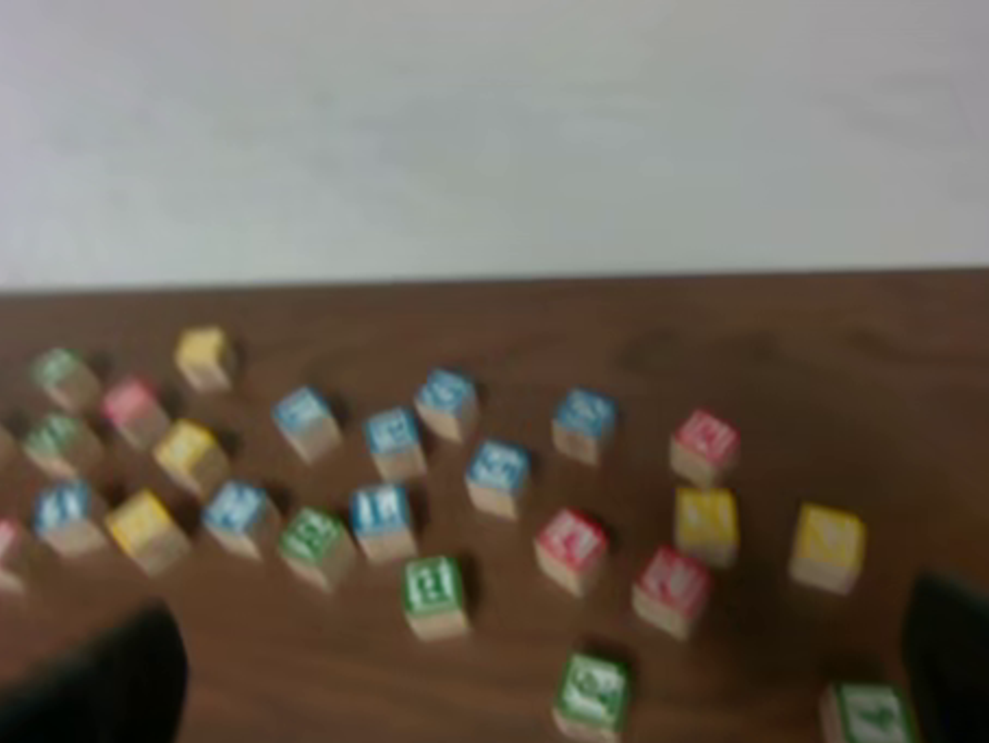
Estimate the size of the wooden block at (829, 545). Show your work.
Physical size: about 4.3 cm
Edge pixels: (821, 587), (837, 510)
Apparent size = sqrt((837 - 821)^2 + (587 - 510)^2) = 79 px
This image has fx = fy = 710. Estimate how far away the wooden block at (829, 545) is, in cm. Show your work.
Distance from the camera = focal length * physical size / apparent size = 710 * 4.3 / 79 = 38.6 cm
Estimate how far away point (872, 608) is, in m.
0.384
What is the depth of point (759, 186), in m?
0.510
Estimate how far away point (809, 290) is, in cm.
54.9
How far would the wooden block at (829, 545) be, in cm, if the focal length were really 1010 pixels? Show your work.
Distance from the camera = focal length * physical size / apparent size = 1010 * 4.3 / 79 = 55.0 cm
